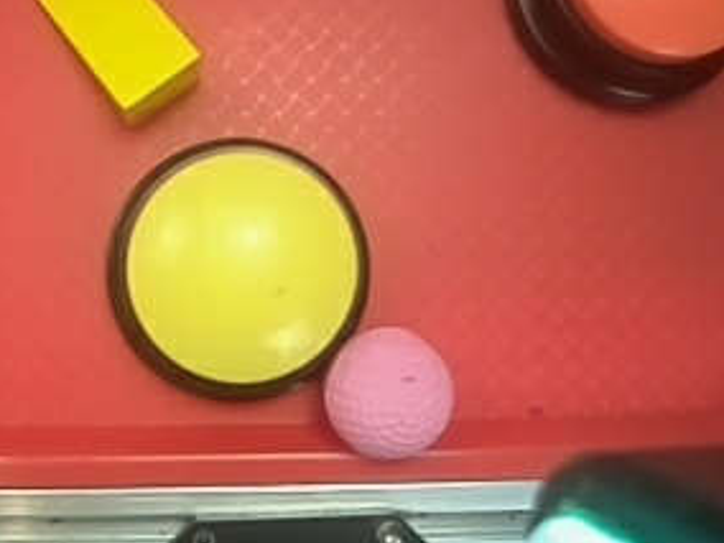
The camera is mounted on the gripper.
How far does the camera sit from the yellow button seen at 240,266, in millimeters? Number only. 253
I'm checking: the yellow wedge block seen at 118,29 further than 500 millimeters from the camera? No.
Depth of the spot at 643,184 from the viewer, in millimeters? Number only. 314
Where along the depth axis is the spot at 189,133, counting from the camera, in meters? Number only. 0.286
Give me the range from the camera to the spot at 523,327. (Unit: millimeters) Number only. 302
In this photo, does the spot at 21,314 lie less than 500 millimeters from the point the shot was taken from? Yes.
